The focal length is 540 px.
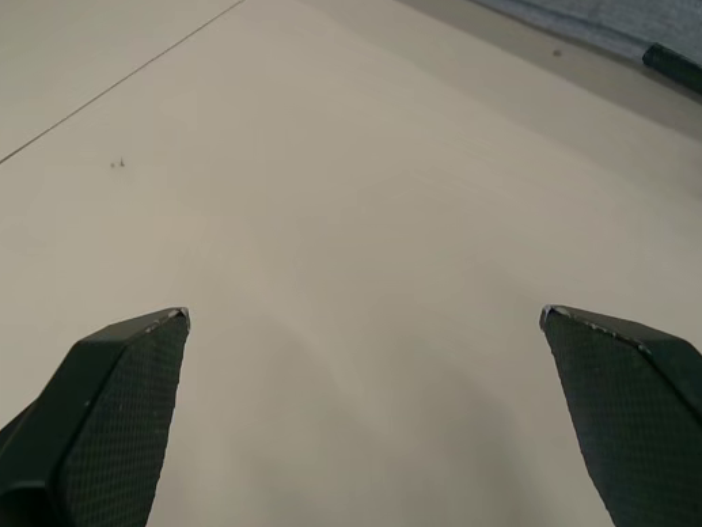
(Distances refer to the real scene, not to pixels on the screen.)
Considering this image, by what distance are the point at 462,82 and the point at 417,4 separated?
0.206 ft

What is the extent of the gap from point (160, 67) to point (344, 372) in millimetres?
202

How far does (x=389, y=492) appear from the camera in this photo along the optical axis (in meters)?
0.125

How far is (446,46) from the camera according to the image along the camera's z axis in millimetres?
237

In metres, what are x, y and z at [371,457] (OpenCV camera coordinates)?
(0.005, 0.049, 0.133)

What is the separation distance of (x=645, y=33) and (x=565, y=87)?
3.0 cm

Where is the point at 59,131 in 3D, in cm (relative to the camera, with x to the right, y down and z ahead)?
(-14.6, -6.6, 25.9)

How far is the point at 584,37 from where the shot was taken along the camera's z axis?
0.213 metres

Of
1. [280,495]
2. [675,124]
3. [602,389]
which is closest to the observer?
[602,389]

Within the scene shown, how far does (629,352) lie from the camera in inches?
2.99

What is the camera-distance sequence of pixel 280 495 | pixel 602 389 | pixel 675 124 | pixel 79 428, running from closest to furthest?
1. pixel 79 428
2. pixel 602 389
3. pixel 280 495
4. pixel 675 124

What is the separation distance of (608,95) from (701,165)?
0.043 m

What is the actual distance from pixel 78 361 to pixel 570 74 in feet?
0.676

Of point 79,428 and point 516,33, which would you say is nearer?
point 79,428

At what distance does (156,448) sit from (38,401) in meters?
0.026

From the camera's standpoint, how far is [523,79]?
0.215 metres

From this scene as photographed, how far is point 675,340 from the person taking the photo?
7.6cm

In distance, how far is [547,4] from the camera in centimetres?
21.7

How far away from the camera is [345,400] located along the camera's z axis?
144mm

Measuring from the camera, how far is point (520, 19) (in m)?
0.235

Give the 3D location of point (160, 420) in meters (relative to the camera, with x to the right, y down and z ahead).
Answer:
(-0.032, 0.026, 0.085)

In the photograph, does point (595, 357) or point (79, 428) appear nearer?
point (79, 428)
